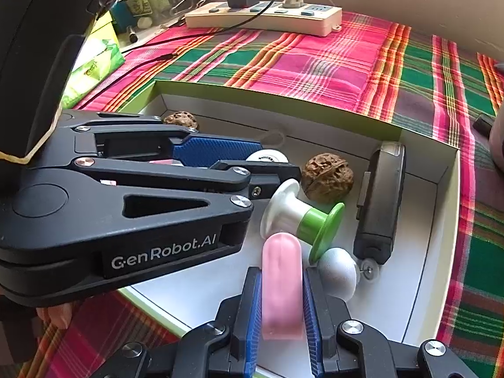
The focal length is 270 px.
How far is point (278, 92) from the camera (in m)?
0.23
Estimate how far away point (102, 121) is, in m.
0.11
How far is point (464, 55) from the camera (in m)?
0.28
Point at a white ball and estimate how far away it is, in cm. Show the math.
Position in the image: (339, 273)
Edges: (330, 248), (348, 300)
Size in the image = √((348 − 330)² + (300 − 248)²) = 55 px
Physical size ≈ 2.5 cm
Distance = focal length × physical size / size in the image = 270 × 2.5 / 55 = 12.3 cm
